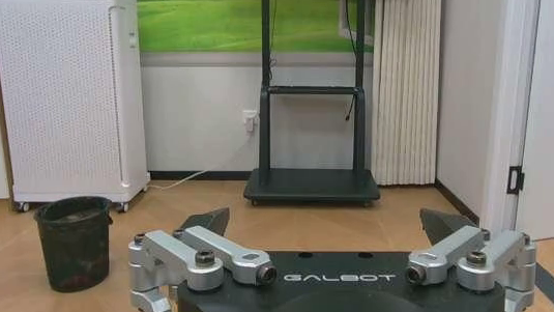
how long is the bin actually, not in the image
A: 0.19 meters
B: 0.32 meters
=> B
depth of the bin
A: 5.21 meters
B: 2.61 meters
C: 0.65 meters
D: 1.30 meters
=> D
